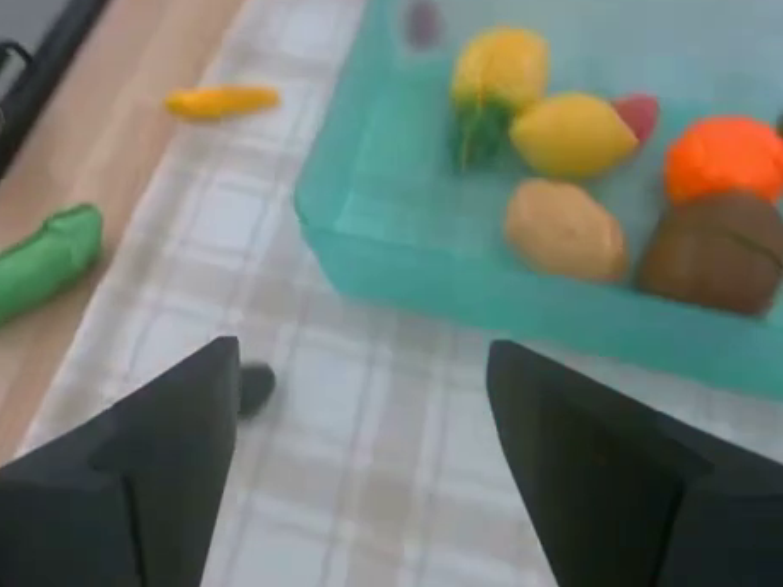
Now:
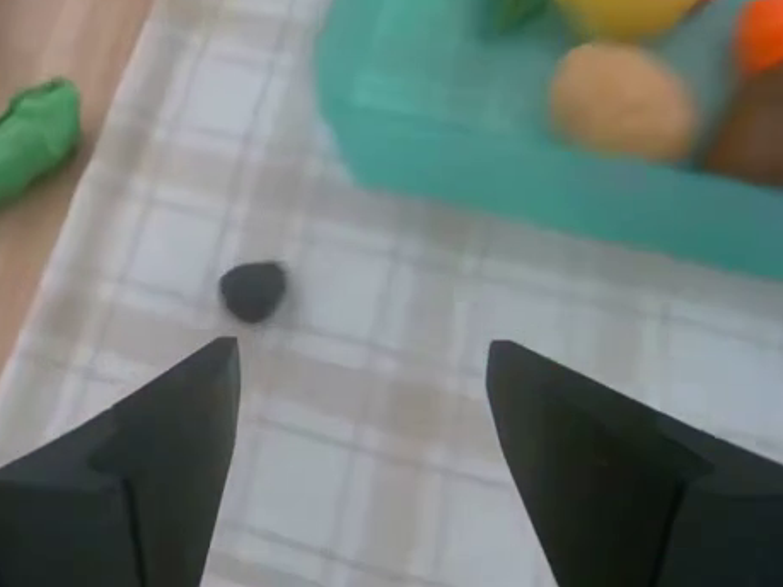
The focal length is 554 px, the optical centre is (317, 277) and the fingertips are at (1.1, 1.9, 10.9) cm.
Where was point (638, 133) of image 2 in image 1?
[579, 257]
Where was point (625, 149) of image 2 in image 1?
[569, 270]
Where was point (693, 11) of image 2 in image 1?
[627, 157]
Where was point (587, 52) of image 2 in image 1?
[534, 187]
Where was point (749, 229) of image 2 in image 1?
[677, 341]
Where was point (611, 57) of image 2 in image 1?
[555, 191]
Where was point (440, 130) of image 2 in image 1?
[410, 251]
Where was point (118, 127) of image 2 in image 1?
[133, 244]
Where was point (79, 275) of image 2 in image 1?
[89, 372]
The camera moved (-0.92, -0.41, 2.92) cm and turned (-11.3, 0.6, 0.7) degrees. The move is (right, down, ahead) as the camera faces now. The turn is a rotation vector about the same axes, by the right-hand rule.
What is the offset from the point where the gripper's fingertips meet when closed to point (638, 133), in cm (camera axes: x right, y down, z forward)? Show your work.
Same point in image 1: (579, 257)
Lens distortion: small
With the camera's turn undone = (579, 257) rotated by (11.3, -0.6, -0.7) degrees = (578, 142)
Shift in x = 578 - 638 = -60 px
Pixels from centre = 578 - 317 = 261 px
Depth = (focal length * move right - pixels from centre * move ahead) / shift = (554 * (-0.92) - 261 * 2.92) / (-60) = (-509.68 - 762.12) / (-60) = -1271.8 / (-60) = 21.2 cm
Right of the camera = (x - centre x) * depth / focal length = (638 - 317) * 21.2 / 554 = 12.3 cm
Down from the camera = (y - centre y) * depth / focal length = (133 - 277) * 21.2 / 554 = -5.5 cm
Offset = (right, down, depth) - fingertips = (12.3, -5.5, 21.2) - (1.1, 1.9, 10.9) = (11.2, -7.4, 10.3) cm
Between the fingers? no
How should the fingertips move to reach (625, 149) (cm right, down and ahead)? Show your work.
Same point in image 1: (569, 270)
Lens distortion: small
With the camera's turn undone = (569, 270) rotated by (11.3, -0.6, -0.7) degrees = (567, 156)
Shift in x = 567 - 625 = -58 px
Pixels from centre = 567 - 317 = 250 px
Depth = (focal length * move right - pixels from centre * move ahead) / shift = (554 * (-0.92) - 250 * 2.92) / (-58) = (-509.68 - 730) / (-58) = -1239.68 / (-58) = 21.4 cm
Right of the camera = (x - centre x) * depth / focal length = (625 - 317) * 21.4 / 554 = 11.9 cm
Down from the camera = (y - centre y) * depth / focal length = (149 - 277) * 21.4 / 554 = -4.9 cm
Offset = (right, down, depth) - fingertips = (11.9, -4.9, 21.4) - (1.1, 1.9, 10.9) = (10.8, -6.8, 10.5) cm
Between the fingers? no
